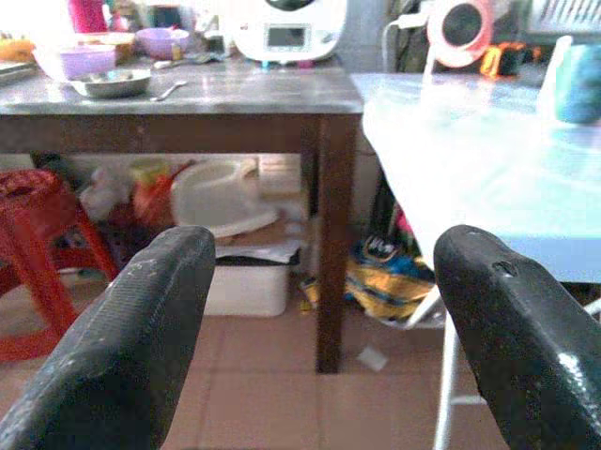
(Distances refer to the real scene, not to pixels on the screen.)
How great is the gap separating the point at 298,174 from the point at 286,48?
0.393m

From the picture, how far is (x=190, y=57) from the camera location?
1008 millimetres

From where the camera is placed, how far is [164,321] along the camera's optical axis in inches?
2.60

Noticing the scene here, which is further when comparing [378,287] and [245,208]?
[245,208]

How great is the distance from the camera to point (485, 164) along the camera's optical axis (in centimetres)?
37.1

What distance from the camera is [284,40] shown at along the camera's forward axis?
0.917 metres

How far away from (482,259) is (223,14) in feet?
4.017

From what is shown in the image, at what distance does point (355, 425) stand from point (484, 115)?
2.371 feet

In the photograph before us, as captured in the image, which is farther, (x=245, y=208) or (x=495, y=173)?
(x=245, y=208)

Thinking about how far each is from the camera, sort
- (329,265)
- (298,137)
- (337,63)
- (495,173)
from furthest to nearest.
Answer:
(337,63) > (329,265) > (298,137) > (495,173)

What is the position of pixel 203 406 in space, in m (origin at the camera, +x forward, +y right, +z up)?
(0.917, -0.243, -0.446)

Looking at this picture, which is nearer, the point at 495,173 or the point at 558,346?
the point at 558,346

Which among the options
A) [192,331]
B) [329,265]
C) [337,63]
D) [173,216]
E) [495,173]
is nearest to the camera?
[192,331]

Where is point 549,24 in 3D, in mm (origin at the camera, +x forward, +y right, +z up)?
(838, 550, 444)

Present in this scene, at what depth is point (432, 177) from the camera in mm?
340

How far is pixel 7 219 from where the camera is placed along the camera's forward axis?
2.703ft

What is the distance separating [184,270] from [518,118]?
1.895 ft

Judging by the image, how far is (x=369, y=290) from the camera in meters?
1.002

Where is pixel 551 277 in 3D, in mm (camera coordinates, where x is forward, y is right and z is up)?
(71, 47, -10)

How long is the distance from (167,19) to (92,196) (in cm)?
59.6

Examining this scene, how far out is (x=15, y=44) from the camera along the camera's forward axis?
93.8 centimetres

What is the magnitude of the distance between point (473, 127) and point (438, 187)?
0.727ft

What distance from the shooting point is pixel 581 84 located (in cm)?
44.6
